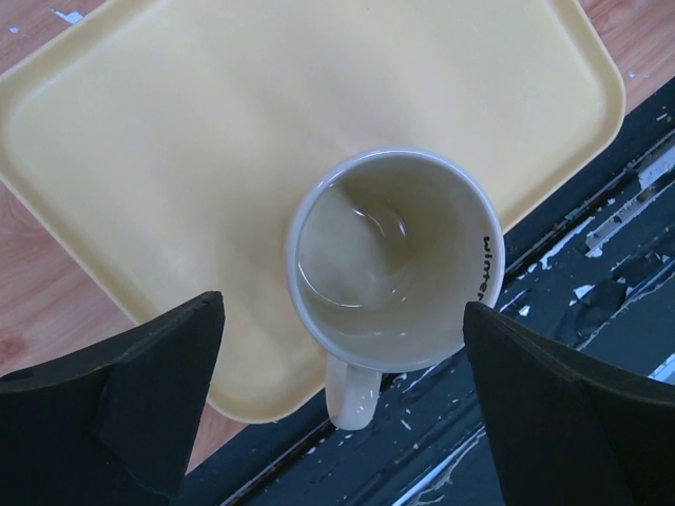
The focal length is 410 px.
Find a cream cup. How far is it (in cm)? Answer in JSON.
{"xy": [393, 259], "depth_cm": 23.8}
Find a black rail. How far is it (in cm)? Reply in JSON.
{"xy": [591, 263], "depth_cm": 26.8}
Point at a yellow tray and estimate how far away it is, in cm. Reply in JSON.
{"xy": [212, 127], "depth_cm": 22.0}
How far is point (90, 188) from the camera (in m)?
0.212
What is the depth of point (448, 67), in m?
0.240
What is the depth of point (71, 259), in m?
0.215
